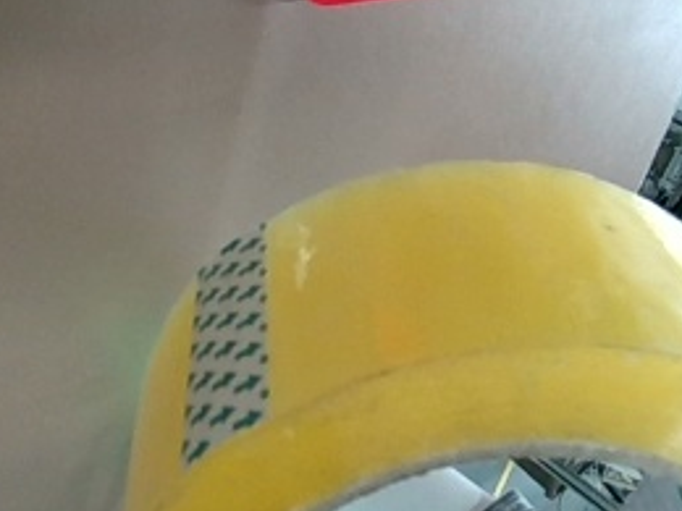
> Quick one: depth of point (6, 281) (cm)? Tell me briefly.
The depth at point (6, 281) is 64.3 centimetres.
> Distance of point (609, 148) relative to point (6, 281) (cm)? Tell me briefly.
The distance of point (6, 281) from point (609, 148) is about 82.5 centimetres.
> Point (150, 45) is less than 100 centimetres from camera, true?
Yep.
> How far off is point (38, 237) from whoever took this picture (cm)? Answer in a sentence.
Seen from the camera, point (38, 237) lies at a depth of 64.3 centimetres.
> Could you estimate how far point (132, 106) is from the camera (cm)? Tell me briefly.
The depth at point (132, 106) is 64.1 centimetres.
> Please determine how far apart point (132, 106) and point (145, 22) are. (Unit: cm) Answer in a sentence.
Taking depth into account, point (132, 106) and point (145, 22) are 5.8 centimetres apart.
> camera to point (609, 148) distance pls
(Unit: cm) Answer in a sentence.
From the look of it, point (609, 148) is 125.2 centimetres from the camera.
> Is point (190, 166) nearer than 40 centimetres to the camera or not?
Nope.
